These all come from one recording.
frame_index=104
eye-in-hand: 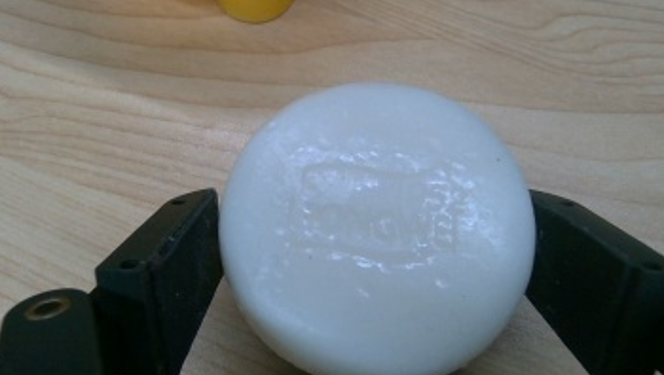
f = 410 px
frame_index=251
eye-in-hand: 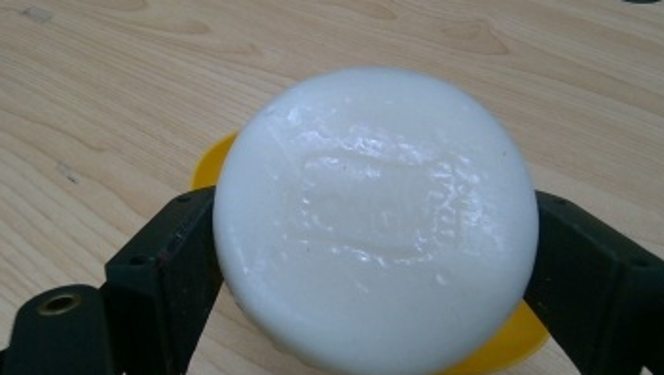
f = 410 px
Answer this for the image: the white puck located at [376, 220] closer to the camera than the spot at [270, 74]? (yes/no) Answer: Yes
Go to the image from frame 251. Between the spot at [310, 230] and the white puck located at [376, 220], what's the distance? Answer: 1.2 cm
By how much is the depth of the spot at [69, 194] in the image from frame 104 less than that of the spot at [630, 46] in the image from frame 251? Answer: 10.9 cm
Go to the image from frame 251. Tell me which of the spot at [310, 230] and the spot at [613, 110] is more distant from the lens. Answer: The spot at [613, 110]
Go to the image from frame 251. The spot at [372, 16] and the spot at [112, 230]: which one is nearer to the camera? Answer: The spot at [112, 230]
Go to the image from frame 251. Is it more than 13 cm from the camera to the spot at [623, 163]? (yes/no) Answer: Yes
